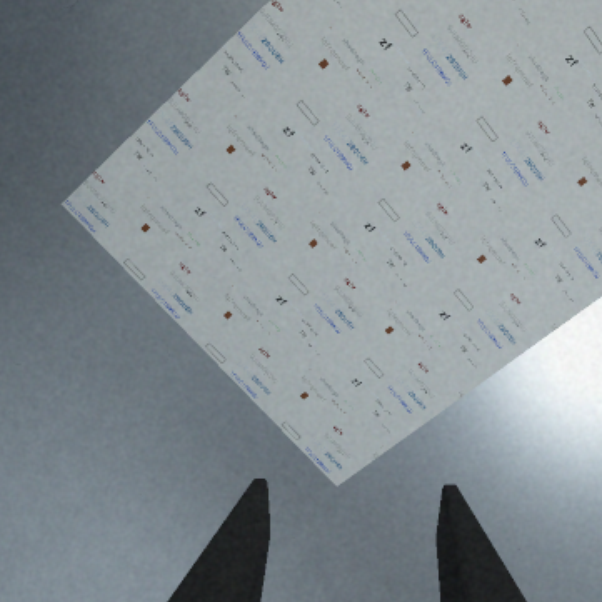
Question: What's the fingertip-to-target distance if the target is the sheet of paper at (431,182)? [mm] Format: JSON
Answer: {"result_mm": 213}

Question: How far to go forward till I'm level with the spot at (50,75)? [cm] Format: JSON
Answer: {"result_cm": 22.7}

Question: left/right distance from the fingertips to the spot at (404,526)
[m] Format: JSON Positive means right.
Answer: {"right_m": 0.021}

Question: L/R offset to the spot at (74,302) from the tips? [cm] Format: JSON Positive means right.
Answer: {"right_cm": -15.4}

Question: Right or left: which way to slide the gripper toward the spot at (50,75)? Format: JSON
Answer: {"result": "left"}

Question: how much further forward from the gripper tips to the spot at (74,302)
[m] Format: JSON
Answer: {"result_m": 0.202}

